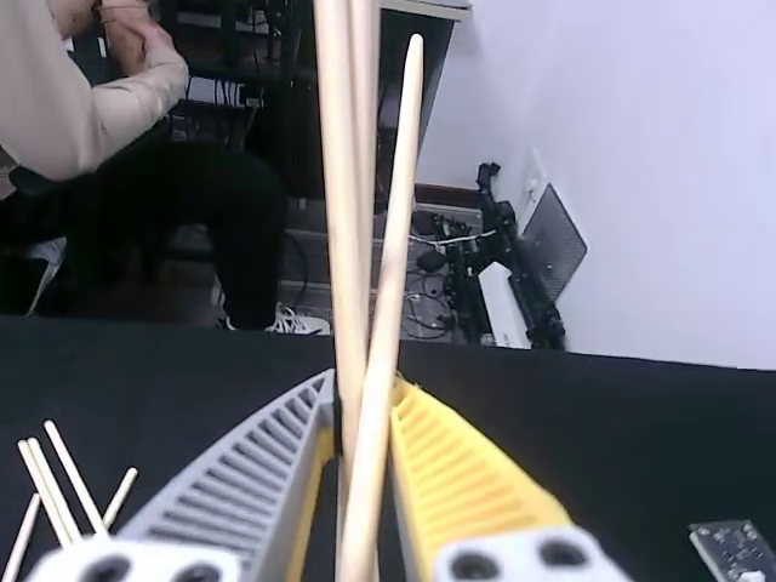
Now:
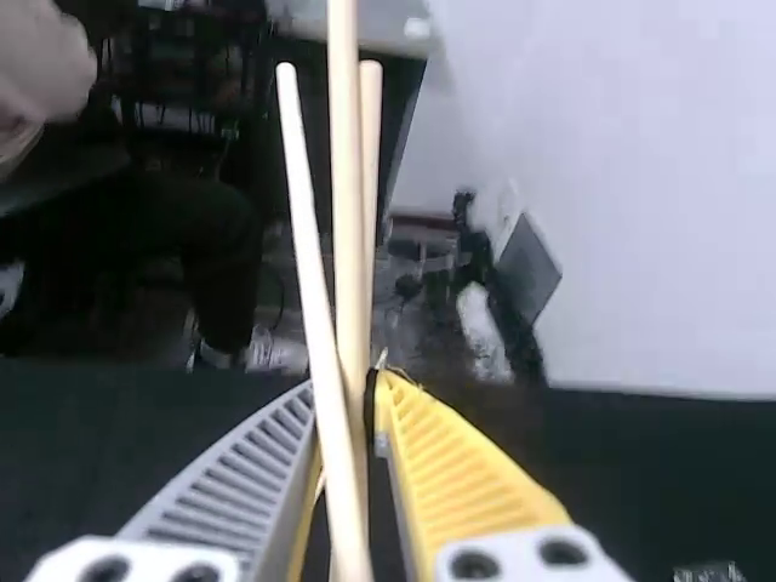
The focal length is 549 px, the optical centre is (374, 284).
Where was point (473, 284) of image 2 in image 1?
[495, 260]
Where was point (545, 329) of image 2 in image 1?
[567, 304]
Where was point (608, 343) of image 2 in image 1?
[631, 319]
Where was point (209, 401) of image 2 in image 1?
[240, 363]
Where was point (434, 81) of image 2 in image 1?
[462, 47]
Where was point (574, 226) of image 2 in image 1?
[601, 200]
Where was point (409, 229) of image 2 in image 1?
[432, 202]
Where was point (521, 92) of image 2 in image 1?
[551, 62]
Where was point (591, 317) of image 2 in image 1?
[615, 292]
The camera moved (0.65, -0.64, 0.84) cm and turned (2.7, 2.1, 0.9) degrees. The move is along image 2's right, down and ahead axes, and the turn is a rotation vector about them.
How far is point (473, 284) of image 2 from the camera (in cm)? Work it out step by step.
Same point in image 1: (495, 260)
Lens distortion: small
With the camera's turn undone = (495, 260) rotated by (-2.7, -2.1, -0.9) degrees = (474, 284)
Shift in x = 474 - 473 = 1 px, too small to triangulate
Depth by eye ~ 162.0 cm
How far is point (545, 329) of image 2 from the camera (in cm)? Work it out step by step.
Same point in image 1: (567, 304)
Lens distortion: small
With the camera's turn undone = (567, 304) rotated by (-2.7, -2.1, -0.9) degrees = (546, 327)
Shift in y = 327 - 329 = -2 px, too small to triangulate
Depth by eye ~ 137.4 cm
